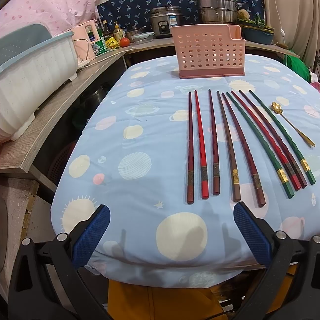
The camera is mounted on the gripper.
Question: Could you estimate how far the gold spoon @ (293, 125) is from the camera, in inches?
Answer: The estimated depth of the gold spoon @ (293, 125) from the camera is 7.2 in.

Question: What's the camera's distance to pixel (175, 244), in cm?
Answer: From the lens, pixel (175, 244) is about 13.4 cm away.

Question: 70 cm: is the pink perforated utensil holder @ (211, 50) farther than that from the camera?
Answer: No.

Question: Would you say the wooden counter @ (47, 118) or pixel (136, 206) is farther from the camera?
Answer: Given the wooden counter @ (47, 118) and pixel (136, 206), the farther one from the lens is the wooden counter @ (47, 118).

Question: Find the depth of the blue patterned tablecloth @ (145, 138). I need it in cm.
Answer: The distance between the lens and the blue patterned tablecloth @ (145, 138) is 23.5 cm.

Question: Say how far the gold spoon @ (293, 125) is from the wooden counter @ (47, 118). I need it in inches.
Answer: Going straight from the gold spoon @ (293, 125) to the wooden counter @ (47, 118) covers 18.9 in.

